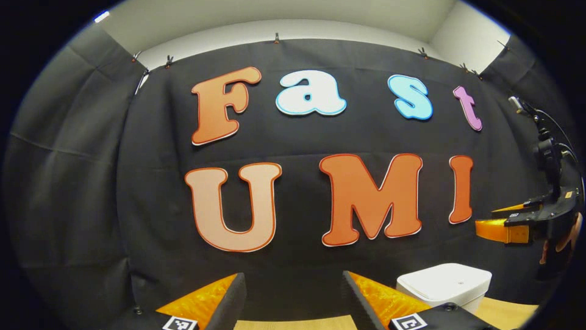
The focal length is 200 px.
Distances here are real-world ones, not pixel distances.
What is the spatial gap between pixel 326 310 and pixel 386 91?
0.993 metres

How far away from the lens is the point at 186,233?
1.980 ft

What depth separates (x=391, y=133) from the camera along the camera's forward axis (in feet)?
1.982

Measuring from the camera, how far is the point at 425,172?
1.875 ft

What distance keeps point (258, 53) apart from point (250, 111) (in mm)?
345

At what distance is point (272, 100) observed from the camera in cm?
65.1

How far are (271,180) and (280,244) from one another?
246 millimetres

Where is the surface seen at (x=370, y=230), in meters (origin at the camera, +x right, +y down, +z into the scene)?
(0.249, 0.230, 0.555)

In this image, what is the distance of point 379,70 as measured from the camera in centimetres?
63.5

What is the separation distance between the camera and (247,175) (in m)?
0.611

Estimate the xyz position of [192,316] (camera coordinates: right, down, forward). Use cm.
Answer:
(-5.2, 8.4, 6.0)

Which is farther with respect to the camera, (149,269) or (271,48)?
(271,48)

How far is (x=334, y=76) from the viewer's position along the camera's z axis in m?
0.659

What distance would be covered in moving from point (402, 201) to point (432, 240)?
0.232 metres

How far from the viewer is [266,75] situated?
2.232 feet

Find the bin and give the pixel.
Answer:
[446, 282]
